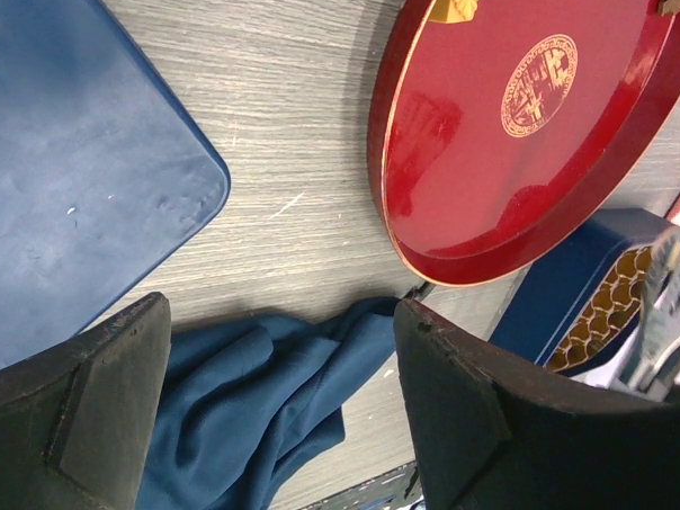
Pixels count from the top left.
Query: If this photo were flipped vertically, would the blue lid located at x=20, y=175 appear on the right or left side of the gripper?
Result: left
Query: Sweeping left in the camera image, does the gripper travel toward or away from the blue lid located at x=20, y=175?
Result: toward
